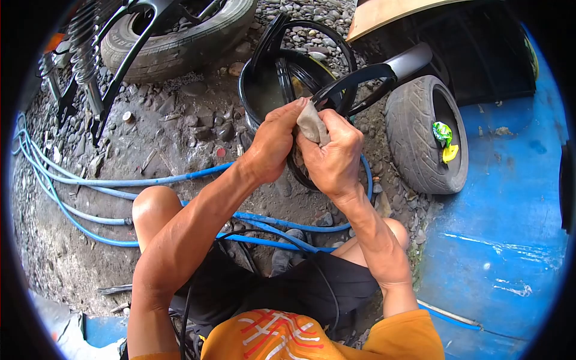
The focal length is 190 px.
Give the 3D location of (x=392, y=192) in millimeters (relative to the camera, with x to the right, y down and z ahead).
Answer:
(492, 24, 817)

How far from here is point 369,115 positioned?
0.763 metres

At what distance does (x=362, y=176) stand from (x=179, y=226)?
716 millimetres

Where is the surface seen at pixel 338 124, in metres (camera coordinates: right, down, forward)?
(0.054, -0.073, 0.204)

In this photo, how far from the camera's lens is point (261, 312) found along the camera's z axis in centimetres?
27.2

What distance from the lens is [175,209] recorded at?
0.746 ft

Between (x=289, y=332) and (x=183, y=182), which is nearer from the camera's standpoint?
(x=289, y=332)

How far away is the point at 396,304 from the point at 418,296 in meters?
0.965

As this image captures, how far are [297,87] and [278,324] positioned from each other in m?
0.548

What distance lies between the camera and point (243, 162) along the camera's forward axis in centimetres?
21.6

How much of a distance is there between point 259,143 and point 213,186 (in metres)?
0.076

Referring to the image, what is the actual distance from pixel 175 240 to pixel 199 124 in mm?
426

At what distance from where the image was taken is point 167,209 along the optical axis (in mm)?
215

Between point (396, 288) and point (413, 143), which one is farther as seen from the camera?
point (413, 143)

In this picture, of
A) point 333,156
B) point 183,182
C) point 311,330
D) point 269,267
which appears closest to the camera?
point 333,156

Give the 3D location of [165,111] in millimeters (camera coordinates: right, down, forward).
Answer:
(-408, -243, 451)

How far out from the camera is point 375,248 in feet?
0.850

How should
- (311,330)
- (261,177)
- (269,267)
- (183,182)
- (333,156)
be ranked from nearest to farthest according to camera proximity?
(333,156)
(261,177)
(311,330)
(183,182)
(269,267)

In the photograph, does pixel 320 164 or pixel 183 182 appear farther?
pixel 183 182

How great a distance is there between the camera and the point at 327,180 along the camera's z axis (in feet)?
0.716

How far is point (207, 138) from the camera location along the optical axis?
1.674 ft

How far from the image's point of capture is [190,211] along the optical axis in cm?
19.7

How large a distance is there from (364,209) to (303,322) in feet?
0.797
